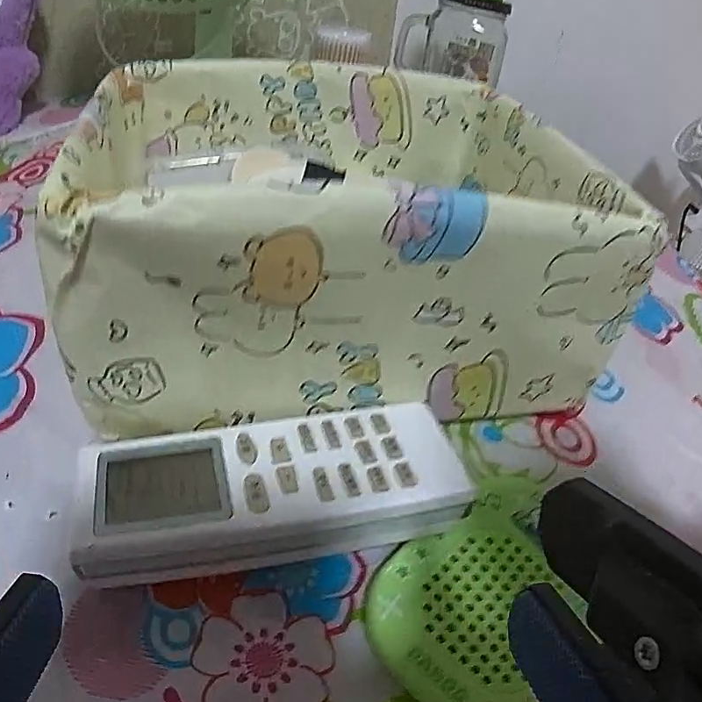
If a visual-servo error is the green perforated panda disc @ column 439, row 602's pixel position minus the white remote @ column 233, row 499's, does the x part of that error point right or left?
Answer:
right
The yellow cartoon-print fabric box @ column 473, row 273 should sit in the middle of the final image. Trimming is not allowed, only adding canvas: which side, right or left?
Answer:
right
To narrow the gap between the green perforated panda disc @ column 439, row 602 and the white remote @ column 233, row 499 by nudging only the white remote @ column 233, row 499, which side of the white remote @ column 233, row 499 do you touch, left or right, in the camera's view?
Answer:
left
